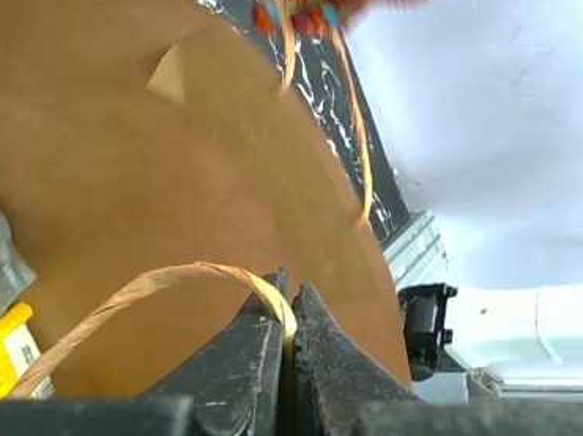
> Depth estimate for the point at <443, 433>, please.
That's 0.032 m.
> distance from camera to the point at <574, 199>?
Roughly 0.771 m.
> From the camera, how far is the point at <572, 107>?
Its depth is about 0.724 m.
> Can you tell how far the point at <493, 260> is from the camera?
Estimated at 0.871 m.
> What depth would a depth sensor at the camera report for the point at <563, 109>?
Approximately 0.731 m.
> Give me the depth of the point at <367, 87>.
Approximately 0.853 m.
